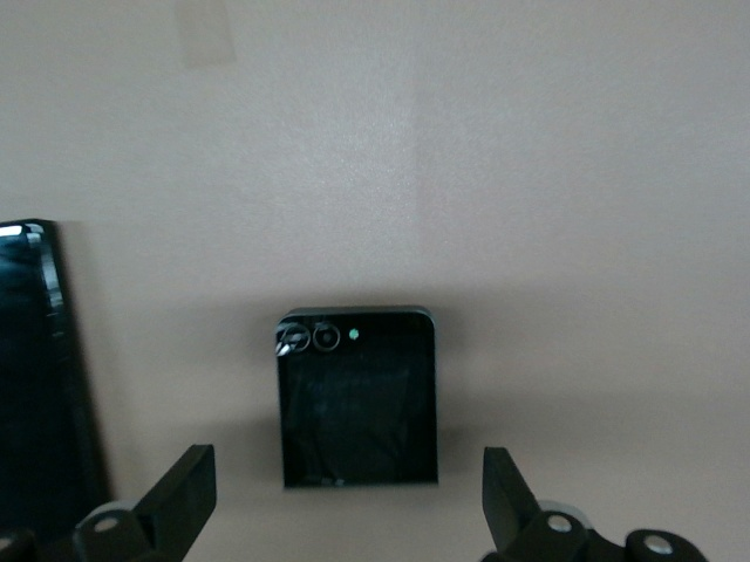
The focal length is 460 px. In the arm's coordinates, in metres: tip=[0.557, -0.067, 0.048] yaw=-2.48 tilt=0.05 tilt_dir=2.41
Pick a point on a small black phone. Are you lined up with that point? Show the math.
Small black phone: pixel (358, 399)
Spot straight below the gripper: (354, 420)
Gap right in the picture: about 0.002 m
Gap up in the picture: about 0.010 m
Picture right, in the arm's axes = (cos(yaw), sin(yaw)) = (cos(-2.48), sin(-2.48)) = (-0.789, -0.614)
Picture up, in the arm's axes = (-sin(yaw), cos(yaw)) = (0.614, -0.789)
Move = gap right * picture right + gap up * picture up = 0.002 * (-0.789, -0.614) + 0.010 * (0.614, -0.789) = (0.005, -0.009) m
Goal = tip + move = (0.557, -0.067) + (0.005, -0.009) = (0.562, -0.076) m
Distance to move = sqrt(0.005^2 + (-0.009)^2) = 0.010 m
Lined up (within 0.02 m)? 0.010 < 0.02, so yes
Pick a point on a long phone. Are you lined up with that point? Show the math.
Long phone: pixel (35, 375)
Spot straight below the gripper: (354, 420)
Gap right in the picture: about -0.144 m
Gap up in the picture: about 0.018 m
Picture right, in the arm's axes = (cos(yaw), sin(yaw)) = (cos(-2.48), sin(-2.48)) = (-0.789, -0.614)
Picture up, in the arm's axes = (-sin(yaw), cos(yaw)) = (0.614, -0.789)
Move = gap right * picture right + gap up * picture up = -0.144 * (-0.789, -0.614) + 0.018 * (0.614, -0.789) = (0.125, 0.074) m
Goal = tip + move = (0.557, -0.067) + (0.125, 0.074) = (0.682, 0.007) m
Distance to move = sqrt(0.125^2 + 0.074^2) = 0.145 m
Lined up (within 0.02 m)? 0.145 >= 0.02, so no
